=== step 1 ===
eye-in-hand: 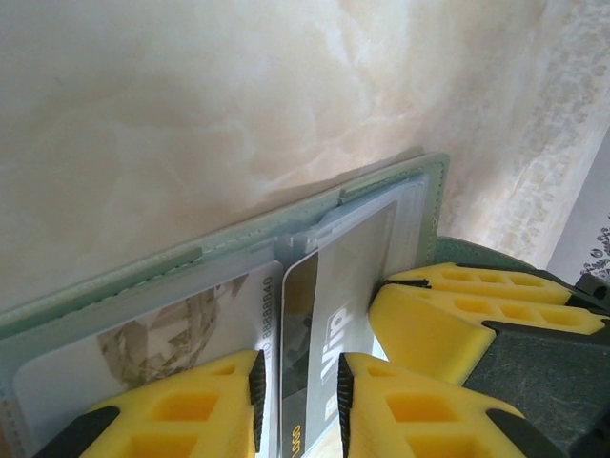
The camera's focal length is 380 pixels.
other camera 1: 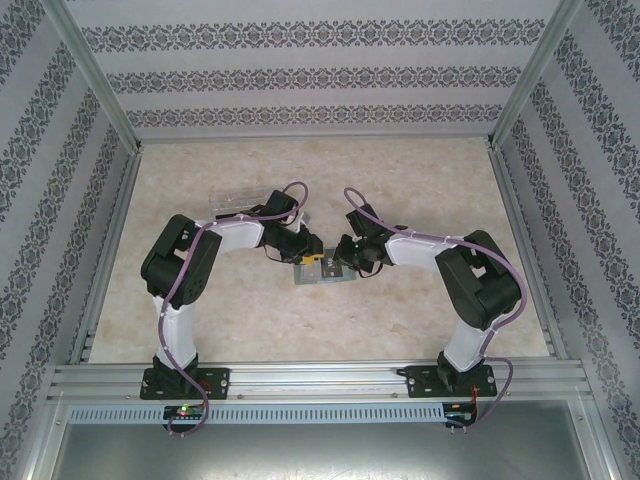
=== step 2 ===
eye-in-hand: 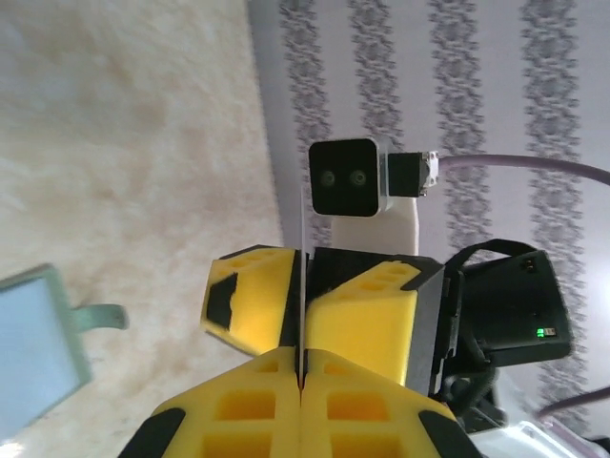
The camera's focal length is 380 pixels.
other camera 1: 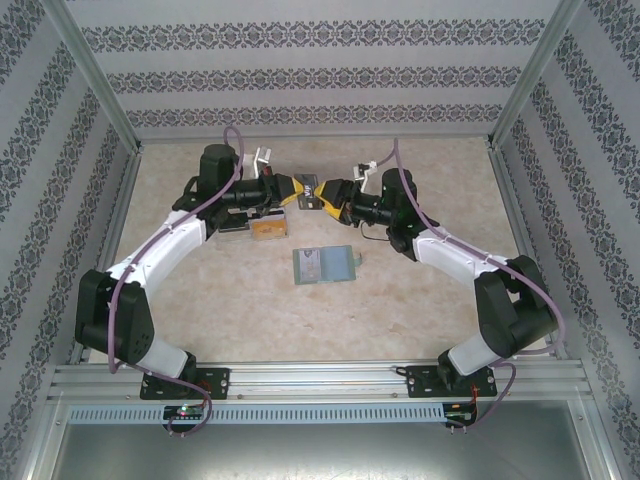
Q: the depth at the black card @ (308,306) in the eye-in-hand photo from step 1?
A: Approx. 10.4 cm
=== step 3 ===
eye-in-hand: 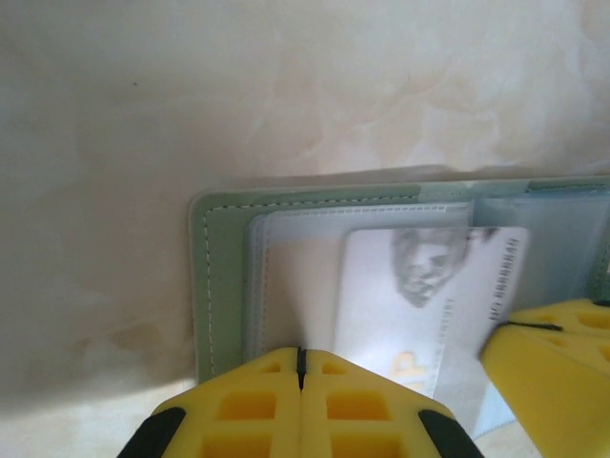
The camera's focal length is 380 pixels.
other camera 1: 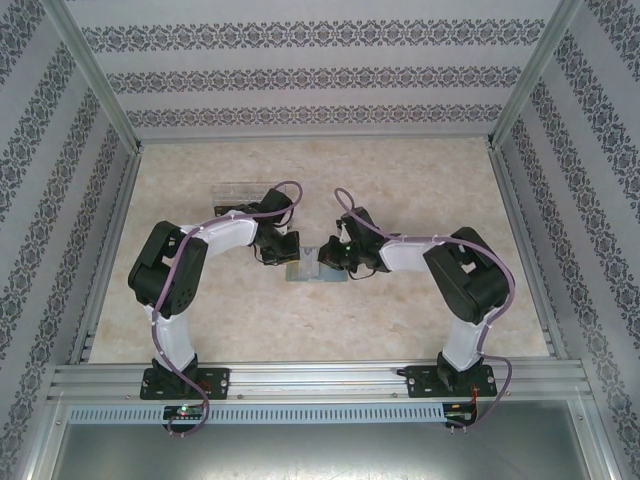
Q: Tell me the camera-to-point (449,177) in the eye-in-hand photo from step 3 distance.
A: Approx. 10.4 cm
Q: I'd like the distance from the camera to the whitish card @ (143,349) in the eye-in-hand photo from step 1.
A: Approx. 7.2 cm
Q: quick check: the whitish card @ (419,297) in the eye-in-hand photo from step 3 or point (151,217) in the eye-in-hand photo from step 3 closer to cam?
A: Point (151,217) in the eye-in-hand photo from step 3
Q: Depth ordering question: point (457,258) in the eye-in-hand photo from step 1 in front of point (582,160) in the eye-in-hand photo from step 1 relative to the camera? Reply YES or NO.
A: YES
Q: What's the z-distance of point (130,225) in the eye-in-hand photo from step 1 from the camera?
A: Approx. 6.6 cm
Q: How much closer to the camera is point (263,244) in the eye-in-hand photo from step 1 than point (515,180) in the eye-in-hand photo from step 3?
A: 2.6 cm
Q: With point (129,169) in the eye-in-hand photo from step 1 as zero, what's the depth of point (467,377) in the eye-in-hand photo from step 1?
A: Approx. 3.9 cm
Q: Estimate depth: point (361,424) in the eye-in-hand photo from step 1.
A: Approx. 6.9 cm
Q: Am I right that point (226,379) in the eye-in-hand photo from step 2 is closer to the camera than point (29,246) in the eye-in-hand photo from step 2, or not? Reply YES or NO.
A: YES
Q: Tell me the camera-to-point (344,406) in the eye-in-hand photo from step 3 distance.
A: Approx. 7.2 cm
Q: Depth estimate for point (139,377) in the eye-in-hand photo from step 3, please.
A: Approx. 8.8 cm
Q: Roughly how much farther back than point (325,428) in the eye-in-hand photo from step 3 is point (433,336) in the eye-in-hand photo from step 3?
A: Approx. 5.0 cm
